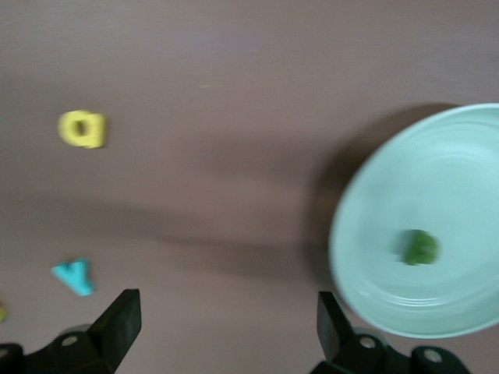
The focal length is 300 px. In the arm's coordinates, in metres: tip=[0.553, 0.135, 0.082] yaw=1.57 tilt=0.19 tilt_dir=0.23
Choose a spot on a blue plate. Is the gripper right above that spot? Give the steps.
Blue plate: pixel (430, 181)
Spot straight below the gripper: (232, 229)
Offset right in the image ≈ 0.157 m
Offset up in the image ≈ 0.039 m
Image right, in the arm's axes = (cos(yaw), sin(yaw)) = (cos(1.57), sin(1.57)) = (0.001, 1.000)
Image up, in the arm's axes = (-sin(yaw), cos(yaw)) = (-1.000, 0.001)
Move = offset right × image right + offset up × image up = 0.157 × (0.001, 1.000) + 0.039 × (-1.000, 0.001) = (-0.039, 0.157) m
New position = tip + move = (0.553, 0.135) + (-0.039, 0.157) = (0.514, 0.292) m
Distance to move = √((-0.039)² + 0.157²) = 0.162 m
Lined up (within 0.02 m)? 0.162 ≥ 0.02, so no
